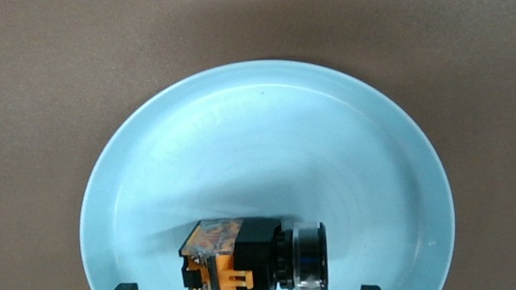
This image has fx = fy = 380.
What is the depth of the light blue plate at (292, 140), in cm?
18.6
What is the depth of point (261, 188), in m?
0.193
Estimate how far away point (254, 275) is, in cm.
16.9
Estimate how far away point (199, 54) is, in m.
0.179
